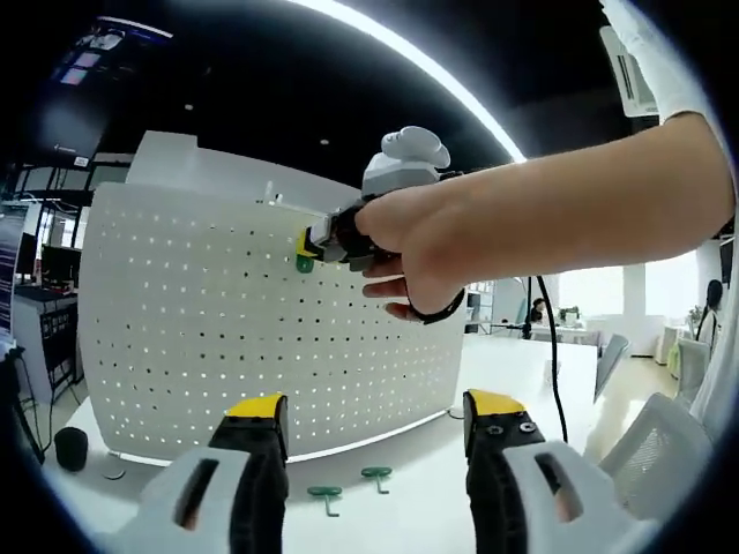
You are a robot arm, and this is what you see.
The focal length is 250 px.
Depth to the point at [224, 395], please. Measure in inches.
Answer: ~9.5 inches
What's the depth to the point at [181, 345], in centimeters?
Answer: ~21.4 centimeters
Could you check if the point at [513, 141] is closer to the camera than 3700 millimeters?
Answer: Yes
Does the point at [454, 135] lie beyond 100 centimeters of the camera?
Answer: Yes
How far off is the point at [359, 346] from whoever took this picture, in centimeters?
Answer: ~36.7 centimeters
